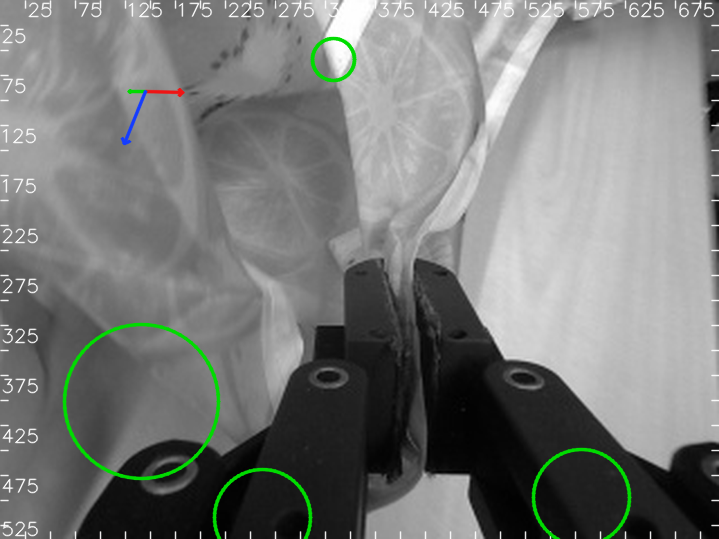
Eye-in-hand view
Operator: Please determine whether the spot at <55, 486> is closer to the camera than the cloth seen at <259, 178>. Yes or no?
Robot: yes
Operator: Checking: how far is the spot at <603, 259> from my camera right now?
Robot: 18.0 cm
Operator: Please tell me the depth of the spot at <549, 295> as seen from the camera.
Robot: 17.0 cm
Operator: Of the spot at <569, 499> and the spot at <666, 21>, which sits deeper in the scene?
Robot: the spot at <666, 21>
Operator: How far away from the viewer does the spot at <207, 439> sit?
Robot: 13.2 cm
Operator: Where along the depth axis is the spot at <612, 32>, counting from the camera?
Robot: 24.3 cm
